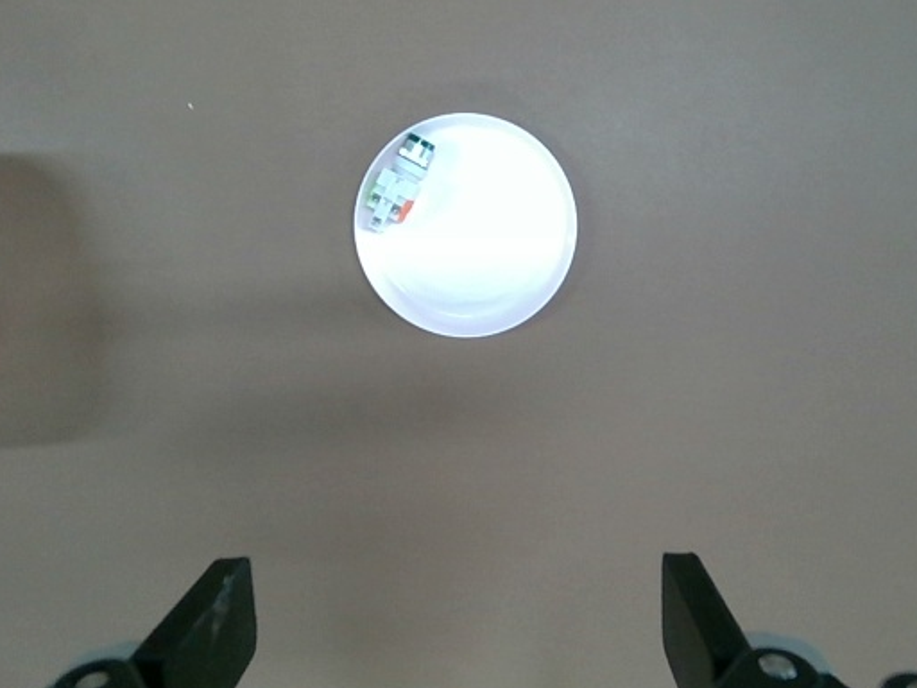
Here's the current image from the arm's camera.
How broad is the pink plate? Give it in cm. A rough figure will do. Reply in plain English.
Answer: The pink plate has a width of 19 centimeters.
